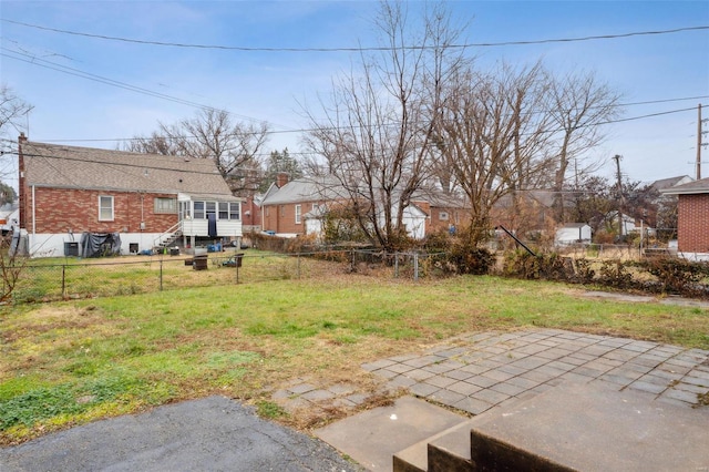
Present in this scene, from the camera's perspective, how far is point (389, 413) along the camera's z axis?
3.46 metres

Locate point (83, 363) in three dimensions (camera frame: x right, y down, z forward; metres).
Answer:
(-3.05, 1.44, 4.77)

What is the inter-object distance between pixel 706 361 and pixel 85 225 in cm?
2462

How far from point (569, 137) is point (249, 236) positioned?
765 inches

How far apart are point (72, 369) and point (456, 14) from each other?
14.0m

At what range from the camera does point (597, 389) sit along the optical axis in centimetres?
323

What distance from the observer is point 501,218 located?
2194cm

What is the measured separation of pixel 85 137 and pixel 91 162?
7.17 feet

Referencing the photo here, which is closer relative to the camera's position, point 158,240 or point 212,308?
point 212,308

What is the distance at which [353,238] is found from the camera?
1723 centimetres

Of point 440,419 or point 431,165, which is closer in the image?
point 440,419

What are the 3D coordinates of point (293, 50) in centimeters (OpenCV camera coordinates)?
(-189, -570, 1300)

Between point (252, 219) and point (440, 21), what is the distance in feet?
101

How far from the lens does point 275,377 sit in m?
4.31

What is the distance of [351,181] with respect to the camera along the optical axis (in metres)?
14.6

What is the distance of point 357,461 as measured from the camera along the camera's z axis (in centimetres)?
276

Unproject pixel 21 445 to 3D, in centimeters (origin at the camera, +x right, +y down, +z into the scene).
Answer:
(-235, 148, 298)

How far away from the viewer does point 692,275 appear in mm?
9453

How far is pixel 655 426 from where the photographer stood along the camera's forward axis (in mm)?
2537

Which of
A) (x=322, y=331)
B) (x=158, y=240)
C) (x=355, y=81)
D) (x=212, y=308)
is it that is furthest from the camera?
(x=158, y=240)

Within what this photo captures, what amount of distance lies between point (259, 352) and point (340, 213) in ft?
40.3

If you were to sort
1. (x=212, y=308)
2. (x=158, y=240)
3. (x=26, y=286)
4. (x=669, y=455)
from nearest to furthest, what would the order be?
(x=669, y=455), (x=212, y=308), (x=26, y=286), (x=158, y=240)

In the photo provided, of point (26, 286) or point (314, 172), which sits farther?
point (314, 172)
